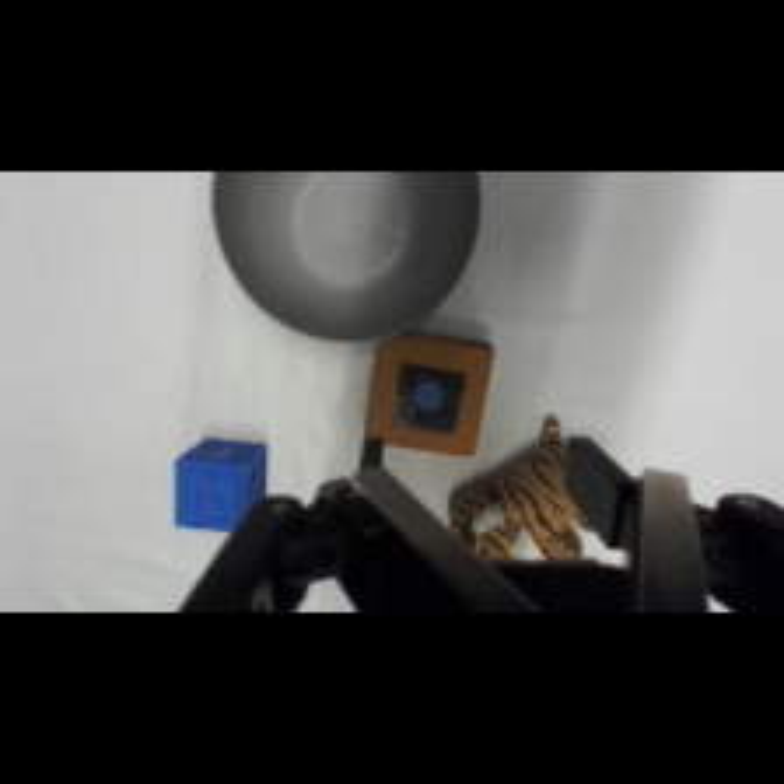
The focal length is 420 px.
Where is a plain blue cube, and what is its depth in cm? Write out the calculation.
Pixel: (218, 481)
Opposite edges: (220, 439), (220, 530)
Size in the image = 530 - 439 = 91 px
Real size ≈ 7.5 cm
Depth = focal length · real size / size in the image = 420 · 7.5 / 91 = 34.6 cm
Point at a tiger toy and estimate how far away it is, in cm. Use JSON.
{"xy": [526, 509], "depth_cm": 32.7}
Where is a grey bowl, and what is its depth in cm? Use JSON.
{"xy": [348, 246], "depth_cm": 34.4}
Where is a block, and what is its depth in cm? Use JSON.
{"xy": [428, 397], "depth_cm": 33.2}
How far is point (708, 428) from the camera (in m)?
0.375
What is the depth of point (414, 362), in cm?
32.7
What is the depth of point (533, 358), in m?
0.364
